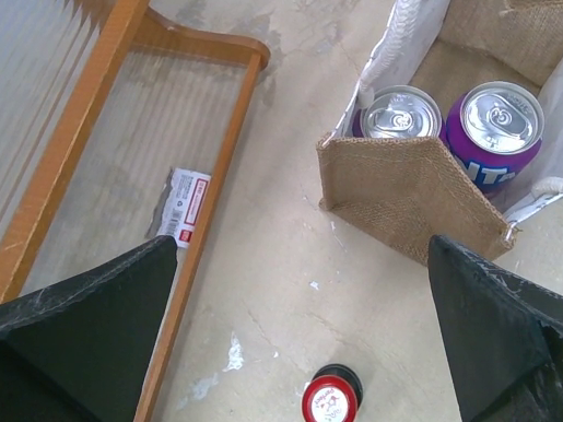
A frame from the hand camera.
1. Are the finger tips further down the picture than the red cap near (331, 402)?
no
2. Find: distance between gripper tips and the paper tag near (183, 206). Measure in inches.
10.2
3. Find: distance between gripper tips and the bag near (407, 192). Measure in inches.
6.8
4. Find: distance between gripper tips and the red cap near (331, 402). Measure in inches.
6.7
